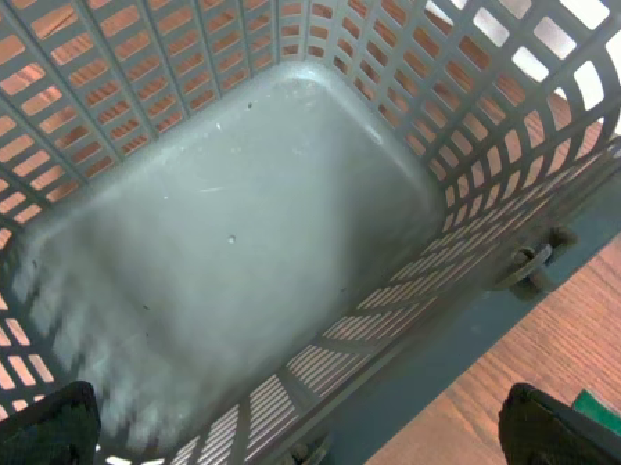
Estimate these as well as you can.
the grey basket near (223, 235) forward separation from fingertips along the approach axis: 29.5 centimeters.
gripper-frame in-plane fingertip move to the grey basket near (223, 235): 6.3 centimeters to the left, 9.3 centimeters down.
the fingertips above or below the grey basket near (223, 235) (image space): Below.
